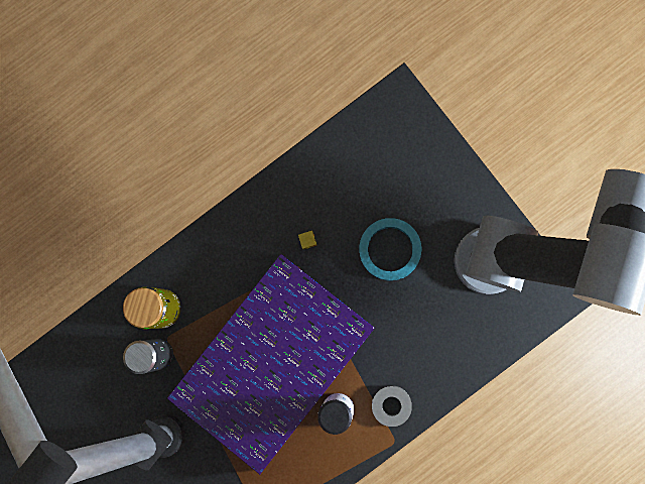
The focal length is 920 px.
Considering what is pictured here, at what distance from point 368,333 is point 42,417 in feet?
1.912

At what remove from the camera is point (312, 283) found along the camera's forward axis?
1.521m

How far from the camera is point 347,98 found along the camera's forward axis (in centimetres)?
247.2

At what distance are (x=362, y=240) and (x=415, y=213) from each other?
10.6 centimetres

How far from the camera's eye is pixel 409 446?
2388mm

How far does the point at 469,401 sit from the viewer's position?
2389 millimetres

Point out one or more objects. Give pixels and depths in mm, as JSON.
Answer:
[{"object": "jar", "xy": [151, 308], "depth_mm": 1448}, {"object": "can", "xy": [147, 356], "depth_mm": 1448}]

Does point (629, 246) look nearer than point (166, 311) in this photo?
Yes

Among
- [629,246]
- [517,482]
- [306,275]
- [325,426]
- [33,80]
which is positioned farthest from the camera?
[33,80]

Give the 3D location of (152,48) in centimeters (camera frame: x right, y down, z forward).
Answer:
(-46.4, -52.7, 251.4)

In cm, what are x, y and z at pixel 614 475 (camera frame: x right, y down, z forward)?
(74.6, 59.7, 235.3)

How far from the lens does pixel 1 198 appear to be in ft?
8.215

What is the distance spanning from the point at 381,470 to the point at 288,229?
1.029 m

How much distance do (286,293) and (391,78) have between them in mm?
419

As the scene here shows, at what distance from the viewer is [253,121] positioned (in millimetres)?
2482

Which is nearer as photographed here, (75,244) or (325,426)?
(325,426)

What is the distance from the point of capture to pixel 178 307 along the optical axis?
5.132 feet

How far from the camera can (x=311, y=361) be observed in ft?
4.956
